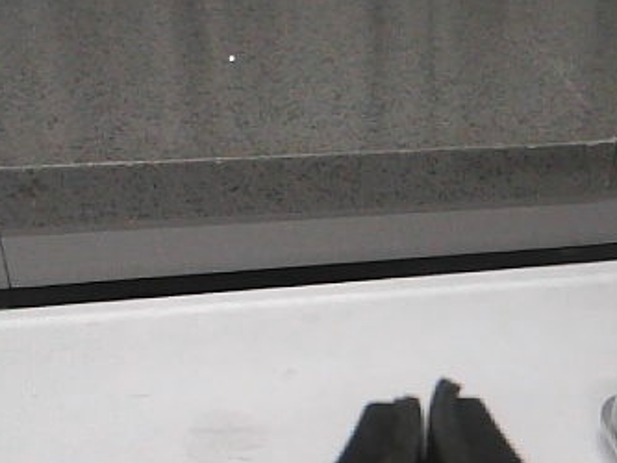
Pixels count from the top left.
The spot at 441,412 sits 12 cm from the camera.
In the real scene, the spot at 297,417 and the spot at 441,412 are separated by 38 cm, point to point.
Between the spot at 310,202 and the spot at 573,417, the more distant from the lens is the spot at 310,202.
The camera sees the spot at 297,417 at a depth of 49 cm.
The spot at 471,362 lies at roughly 52 cm from the camera.
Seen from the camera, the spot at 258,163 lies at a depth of 54 cm.
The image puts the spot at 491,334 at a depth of 54 cm.
